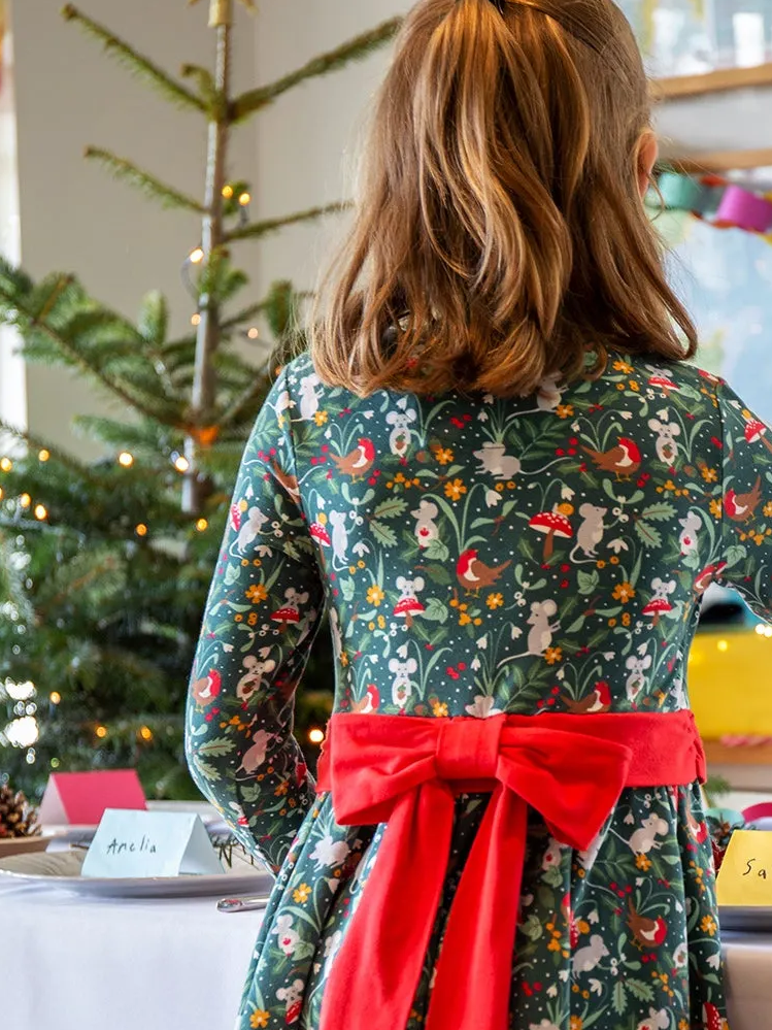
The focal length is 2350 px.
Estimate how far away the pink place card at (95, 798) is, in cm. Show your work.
Opposite edges: (41, 804), (146, 799)
Actual span ≈ 9.2 cm
Span in pixels = √((146 − 41)² + (804 − 799)²) = 105 px
Distance from the camera = focal length × actual span ÷ span in pixels = 2350 × 9.2 ÷ 105 = 205.9 cm
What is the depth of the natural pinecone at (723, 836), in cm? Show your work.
Opposite edges: (742, 821), (716, 870)
Actual span ≈ 3.6 cm
Span in pixels = √((742 − 716)² + (870 − 821)²) = 55 px
Distance from the camera = focal length × actual span ÷ span in pixels = 2350 × 3.6 ÷ 55 = 153.8 cm
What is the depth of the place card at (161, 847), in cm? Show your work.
Opposite edges: (82, 866), (224, 866)
Actual span ≈ 10.3 cm
Span in pixels = 224 − 82 = 142 px
Distance from the camera = focal length × actual span ÷ span in pixels = 2350 × 10.3 ÷ 142 = 170.5 cm
